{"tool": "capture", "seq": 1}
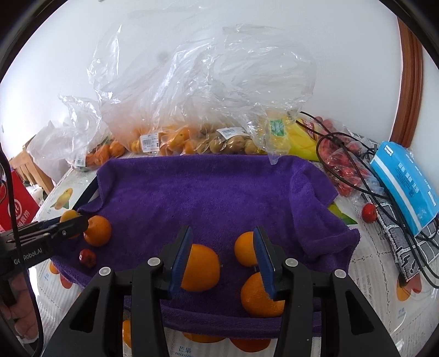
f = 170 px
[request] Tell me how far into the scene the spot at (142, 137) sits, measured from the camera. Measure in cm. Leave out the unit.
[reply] 31
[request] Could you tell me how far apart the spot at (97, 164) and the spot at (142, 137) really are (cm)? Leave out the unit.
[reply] 13
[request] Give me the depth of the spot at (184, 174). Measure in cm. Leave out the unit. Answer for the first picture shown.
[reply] 26
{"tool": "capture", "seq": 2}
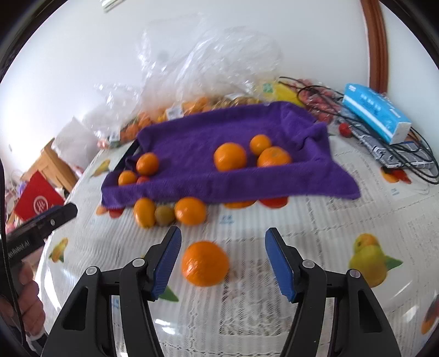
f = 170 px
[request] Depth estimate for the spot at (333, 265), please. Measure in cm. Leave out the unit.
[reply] 12
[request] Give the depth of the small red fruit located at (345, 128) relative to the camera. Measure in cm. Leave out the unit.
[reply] 24
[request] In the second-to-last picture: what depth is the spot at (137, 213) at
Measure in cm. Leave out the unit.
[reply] 21
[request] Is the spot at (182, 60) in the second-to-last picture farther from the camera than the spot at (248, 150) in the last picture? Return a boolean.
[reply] false
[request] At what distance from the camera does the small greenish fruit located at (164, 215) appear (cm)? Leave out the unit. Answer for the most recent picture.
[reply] 19
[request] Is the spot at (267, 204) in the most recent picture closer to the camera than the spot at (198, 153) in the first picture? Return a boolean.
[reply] true
